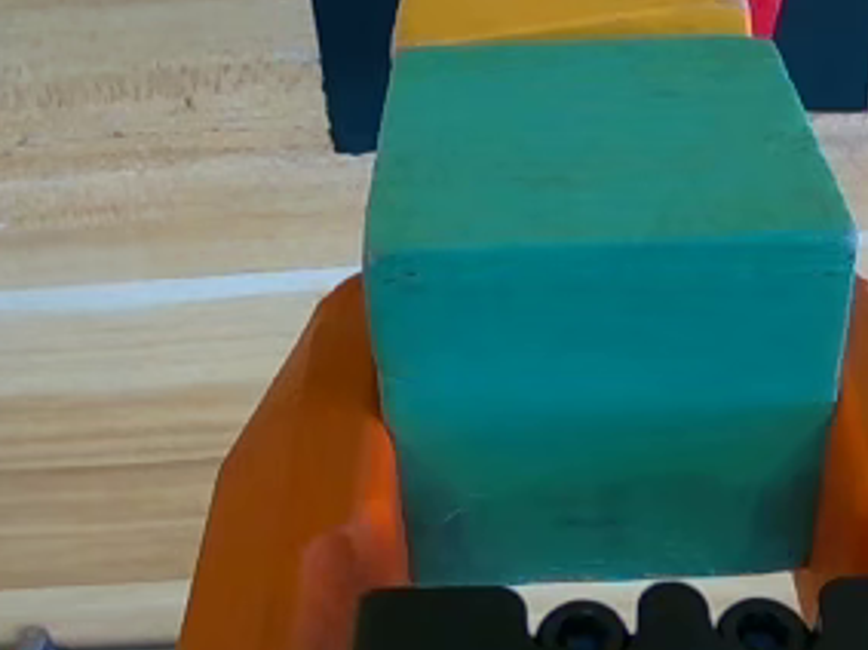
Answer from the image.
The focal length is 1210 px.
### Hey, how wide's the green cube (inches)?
1.6

